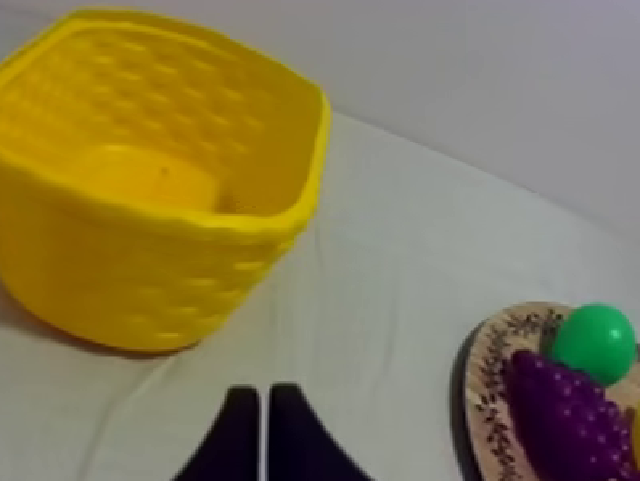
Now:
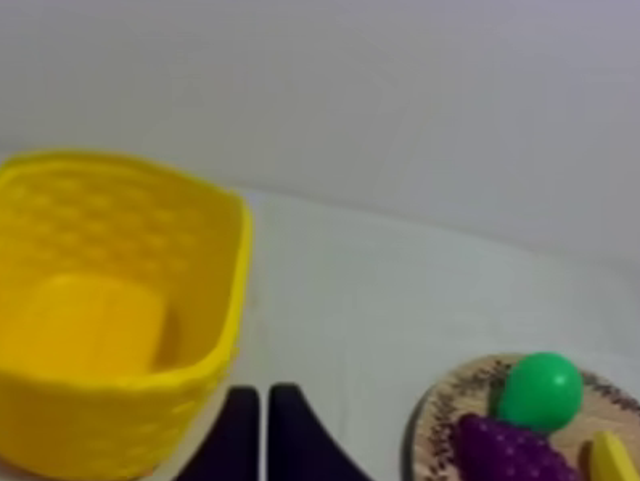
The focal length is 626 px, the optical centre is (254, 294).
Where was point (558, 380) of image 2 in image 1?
[614, 333]
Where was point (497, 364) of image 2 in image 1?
[550, 312]
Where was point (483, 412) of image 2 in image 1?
[536, 353]
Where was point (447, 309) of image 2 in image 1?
[501, 254]
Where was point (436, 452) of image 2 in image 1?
[488, 384]
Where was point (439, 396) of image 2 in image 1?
[493, 330]
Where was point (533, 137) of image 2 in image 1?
[601, 104]
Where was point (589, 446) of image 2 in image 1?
[632, 413]
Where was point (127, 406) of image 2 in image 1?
[189, 248]
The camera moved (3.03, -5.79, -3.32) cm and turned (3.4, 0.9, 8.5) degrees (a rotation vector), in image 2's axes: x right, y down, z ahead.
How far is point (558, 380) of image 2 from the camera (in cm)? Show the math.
Same point in image 1: (614, 333)
Lens distortion: too large to triangulate
Estimated depth ~ 47.4 cm
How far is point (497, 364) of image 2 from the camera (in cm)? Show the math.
Same point in image 1: (550, 312)
Lens distortion: too large to triangulate
Estimated depth ~ 55.9 cm
